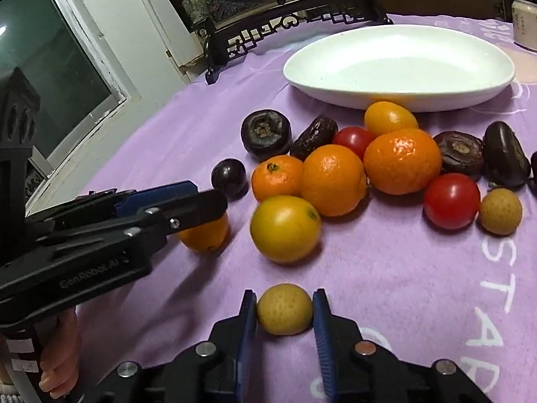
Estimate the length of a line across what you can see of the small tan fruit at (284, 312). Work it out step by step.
Physical size ~ 2.4 cm
Endpoints: (284, 283), (284, 336)
Size in pixels = 336 - 283 = 53 px
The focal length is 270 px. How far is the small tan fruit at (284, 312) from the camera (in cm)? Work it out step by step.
Depth = focal length * physical size / size in pixels = 270 * 2.4 / 53 = 12.2 cm
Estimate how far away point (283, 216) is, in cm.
13.1
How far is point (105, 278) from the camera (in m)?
0.08
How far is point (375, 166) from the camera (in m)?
0.14
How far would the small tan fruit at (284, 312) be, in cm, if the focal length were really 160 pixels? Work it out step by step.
Depth = focal length * physical size / size in pixels = 160 * 2.4 / 53 = 7.2 cm
